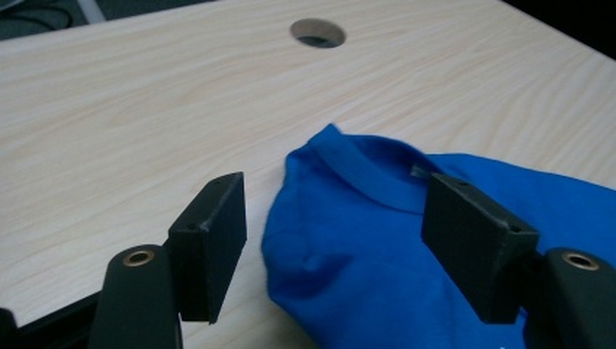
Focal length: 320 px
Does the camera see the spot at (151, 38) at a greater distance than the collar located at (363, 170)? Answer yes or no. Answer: Yes
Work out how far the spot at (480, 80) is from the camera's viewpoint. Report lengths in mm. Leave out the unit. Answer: 263
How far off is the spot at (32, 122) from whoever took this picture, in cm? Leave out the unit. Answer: 18.1
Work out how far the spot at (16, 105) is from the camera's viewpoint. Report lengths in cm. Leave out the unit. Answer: 18.7
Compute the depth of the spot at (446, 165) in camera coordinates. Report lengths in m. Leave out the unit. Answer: 0.195
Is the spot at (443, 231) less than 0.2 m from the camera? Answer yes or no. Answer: Yes
